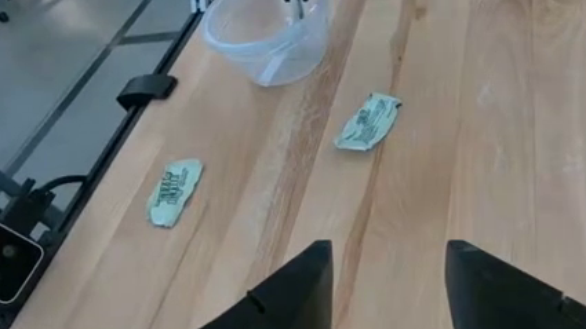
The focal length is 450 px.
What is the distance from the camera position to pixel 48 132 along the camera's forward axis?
2155mm

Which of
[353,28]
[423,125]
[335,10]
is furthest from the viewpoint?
[335,10]

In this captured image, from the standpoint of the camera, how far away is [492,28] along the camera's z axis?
32.5cm

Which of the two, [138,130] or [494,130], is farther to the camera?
[138,130]

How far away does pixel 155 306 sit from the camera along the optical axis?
0.927 ft

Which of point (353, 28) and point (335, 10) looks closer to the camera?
point (353, 28)

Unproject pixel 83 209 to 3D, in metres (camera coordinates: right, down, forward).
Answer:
(-0.160, 0.036, 0.364)

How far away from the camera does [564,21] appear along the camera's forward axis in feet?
0.997

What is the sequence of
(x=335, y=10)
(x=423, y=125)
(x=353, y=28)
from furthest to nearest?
1. (x=335, y=10)
2. (x=353, y=28)
3. (x=423, y=125)

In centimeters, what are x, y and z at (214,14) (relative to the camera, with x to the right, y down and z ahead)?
(-6.2, -12.1, 37.6)

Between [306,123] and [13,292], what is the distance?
22.8 centimetres

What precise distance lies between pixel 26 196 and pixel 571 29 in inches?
15.91

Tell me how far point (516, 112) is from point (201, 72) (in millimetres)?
277

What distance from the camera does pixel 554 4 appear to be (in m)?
0.317

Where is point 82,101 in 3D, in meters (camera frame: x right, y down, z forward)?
(-0.979, -0.294, 2.229)

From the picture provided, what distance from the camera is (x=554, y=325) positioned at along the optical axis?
60 mm

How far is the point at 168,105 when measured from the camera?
0.411 m

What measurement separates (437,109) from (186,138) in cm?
19.9

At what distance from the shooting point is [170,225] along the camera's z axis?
0.317 m

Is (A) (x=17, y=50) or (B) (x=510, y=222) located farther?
(A) (x=17, y=50)

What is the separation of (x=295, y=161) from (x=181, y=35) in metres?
0.243

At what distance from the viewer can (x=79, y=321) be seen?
297 millimetres

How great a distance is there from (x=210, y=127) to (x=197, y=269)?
127mm
